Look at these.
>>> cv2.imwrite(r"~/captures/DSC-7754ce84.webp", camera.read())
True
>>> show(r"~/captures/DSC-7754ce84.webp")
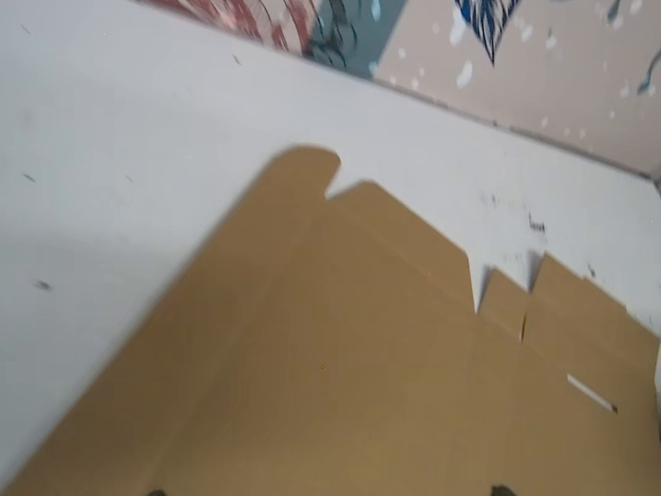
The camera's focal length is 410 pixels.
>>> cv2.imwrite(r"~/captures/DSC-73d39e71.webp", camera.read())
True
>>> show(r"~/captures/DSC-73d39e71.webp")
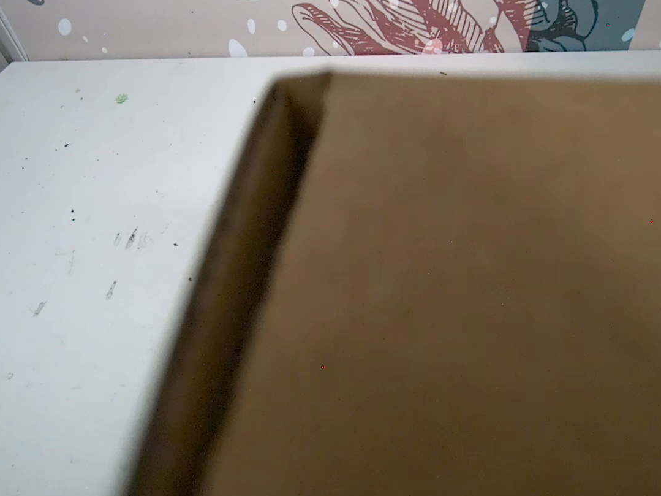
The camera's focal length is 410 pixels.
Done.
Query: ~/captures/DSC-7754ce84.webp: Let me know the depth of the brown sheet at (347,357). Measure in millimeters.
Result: 283 mm
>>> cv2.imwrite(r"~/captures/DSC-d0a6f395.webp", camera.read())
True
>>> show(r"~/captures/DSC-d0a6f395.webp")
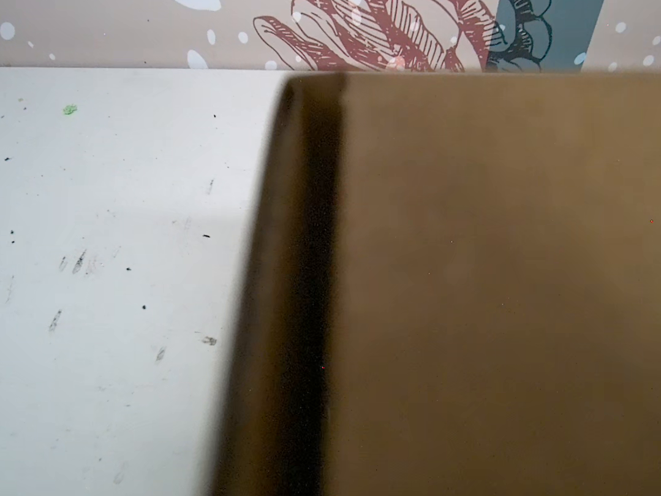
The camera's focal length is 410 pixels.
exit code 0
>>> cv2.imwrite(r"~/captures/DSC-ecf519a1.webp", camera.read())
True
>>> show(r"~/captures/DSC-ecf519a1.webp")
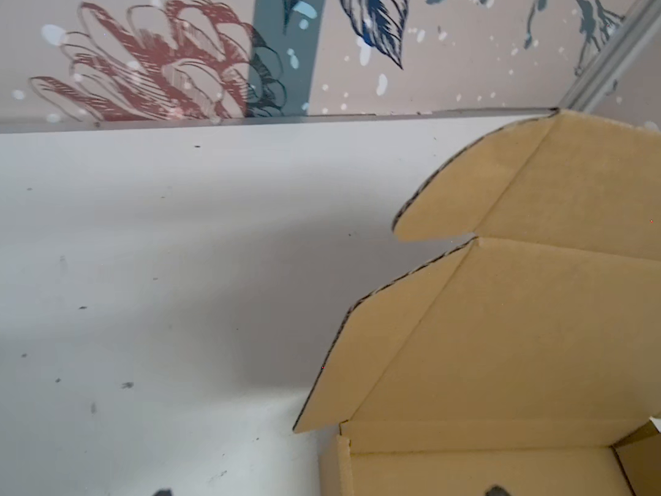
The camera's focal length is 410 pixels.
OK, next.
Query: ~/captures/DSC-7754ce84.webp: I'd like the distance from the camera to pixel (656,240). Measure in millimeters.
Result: 585 mm
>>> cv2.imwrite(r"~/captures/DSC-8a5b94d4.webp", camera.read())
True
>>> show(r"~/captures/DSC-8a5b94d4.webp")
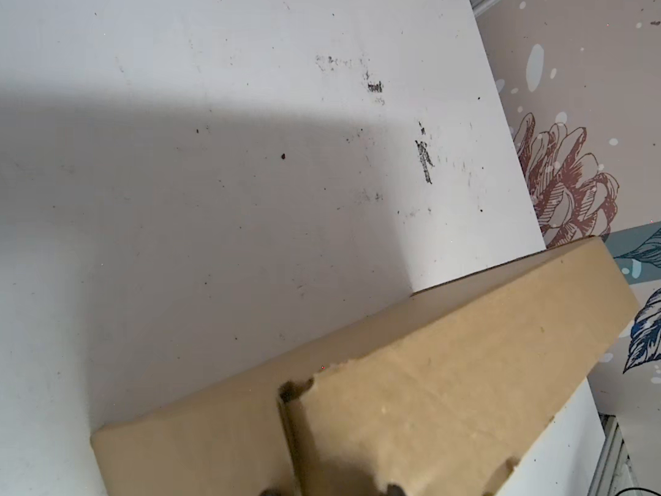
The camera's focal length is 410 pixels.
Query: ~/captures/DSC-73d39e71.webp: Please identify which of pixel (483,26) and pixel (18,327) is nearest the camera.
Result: Pixel (18,327)
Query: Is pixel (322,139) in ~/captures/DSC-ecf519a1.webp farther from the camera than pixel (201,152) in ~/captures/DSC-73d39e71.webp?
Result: Yes
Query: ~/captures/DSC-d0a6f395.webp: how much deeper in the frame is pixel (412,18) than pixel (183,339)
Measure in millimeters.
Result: 179 mm
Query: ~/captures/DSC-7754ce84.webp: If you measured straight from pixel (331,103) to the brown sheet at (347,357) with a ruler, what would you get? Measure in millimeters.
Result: 243 mm
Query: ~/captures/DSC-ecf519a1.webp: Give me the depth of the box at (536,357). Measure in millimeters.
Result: 230 mm
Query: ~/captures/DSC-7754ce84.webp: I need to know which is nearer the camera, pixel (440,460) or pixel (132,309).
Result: Pixel (132,309)
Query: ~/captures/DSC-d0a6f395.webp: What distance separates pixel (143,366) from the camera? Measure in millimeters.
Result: 197 mm
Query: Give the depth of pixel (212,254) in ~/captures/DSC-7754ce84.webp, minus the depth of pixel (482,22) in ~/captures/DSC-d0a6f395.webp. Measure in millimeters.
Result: -104 mm
